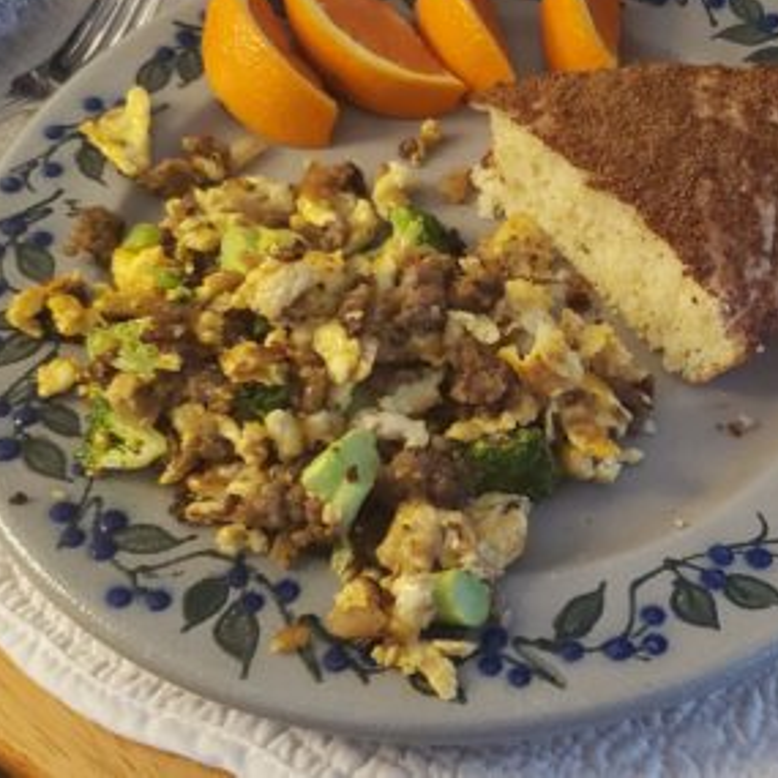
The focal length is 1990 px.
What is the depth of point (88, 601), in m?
0.426
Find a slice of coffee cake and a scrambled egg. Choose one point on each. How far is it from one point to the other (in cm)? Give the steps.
Slice of coffee cake: pixel (683, 195), depth ~ 50.4 cm
Scrambled egg: pixel (328, 369), depth ~ 47.4 cm
Offset in the image plane ~ 9.6 cm
Depth offset = 50.4 - 47.4 = 3.0 cm
Distance = sqrt(offset in the image plane**2 + depth offset**2) = sqrt(9.6**2 + 3.0**2) = 10.1 cm
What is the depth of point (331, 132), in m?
0.550
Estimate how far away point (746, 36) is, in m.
0.567
